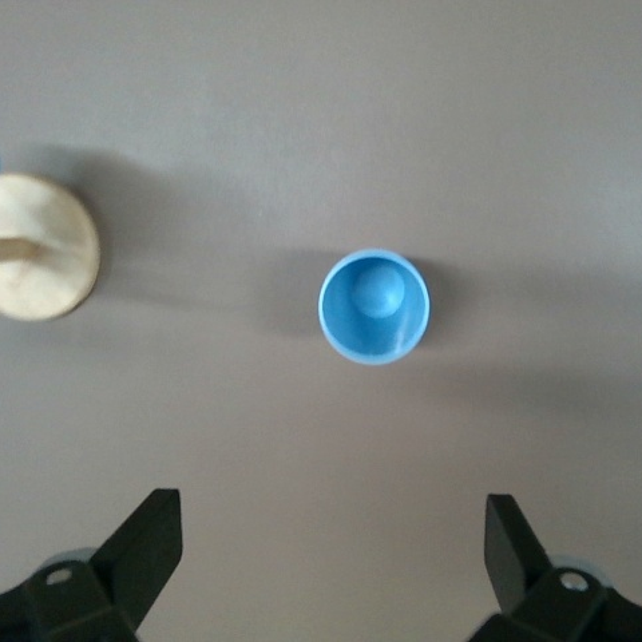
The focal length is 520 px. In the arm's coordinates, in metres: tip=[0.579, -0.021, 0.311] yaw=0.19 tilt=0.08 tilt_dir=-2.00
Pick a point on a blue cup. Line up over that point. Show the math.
Blue cup: at (376, 301)
Spot straight below the gripper: (371, 342)
Offset right in the image ≈ 0.005 m
Offset up in the image ≈ 0.039 m
Image right, in the arm's axes = (cos(yaw), sin(yaw)) = (cos(0.19), sin(0.19)) = (0.982, 0.189)
Image up, in the arm's axes = (-sin(yaw), cos(yaw)) = (-0.189, 0.982)
Move = offset right × image right + offset up × image up = 0.005 × (0.982, 0.189) + 0.039 × (-0.189, 0.982) = (-0.002, 0.039) m
New position = tip + move = (0.579, -0.021) + (-0.002, 0.039) = (0.577, 0.018) m
Distance to move = √((-0.002)² + 0.039²) = 0.039 m
Lined up to begin with (within 0.02 m)? 0.039 ≥ 0.02, so no
